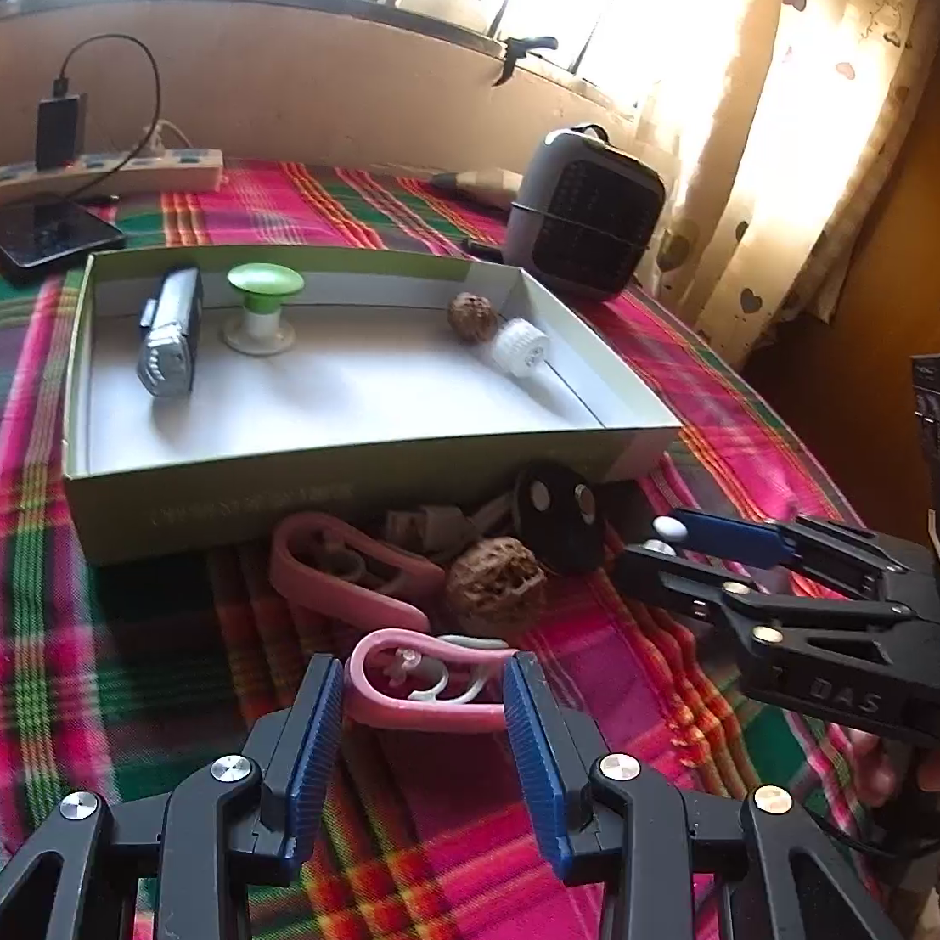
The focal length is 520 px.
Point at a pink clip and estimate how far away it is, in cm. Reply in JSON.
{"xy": [363, 607], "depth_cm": 13.5}
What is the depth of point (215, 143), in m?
0.427
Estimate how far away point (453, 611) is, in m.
0.145
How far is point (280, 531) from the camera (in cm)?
13.8
